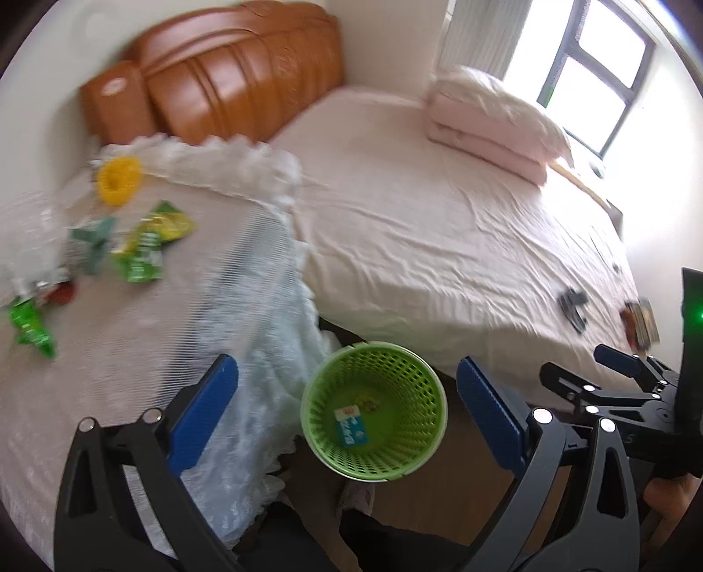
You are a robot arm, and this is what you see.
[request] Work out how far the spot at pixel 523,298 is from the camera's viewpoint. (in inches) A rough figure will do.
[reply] I'd say 25 inches.
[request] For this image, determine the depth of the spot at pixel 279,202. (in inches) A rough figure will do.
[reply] The depth is 12 inches.
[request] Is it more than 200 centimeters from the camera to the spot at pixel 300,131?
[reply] no
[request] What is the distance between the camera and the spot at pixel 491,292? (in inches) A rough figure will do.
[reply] 25 inches, roughly.
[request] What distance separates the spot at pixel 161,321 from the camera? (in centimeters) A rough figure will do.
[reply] Looks like 20 centimeters.
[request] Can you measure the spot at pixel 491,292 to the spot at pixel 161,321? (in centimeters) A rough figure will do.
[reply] Around 70 centimeters, point to point.
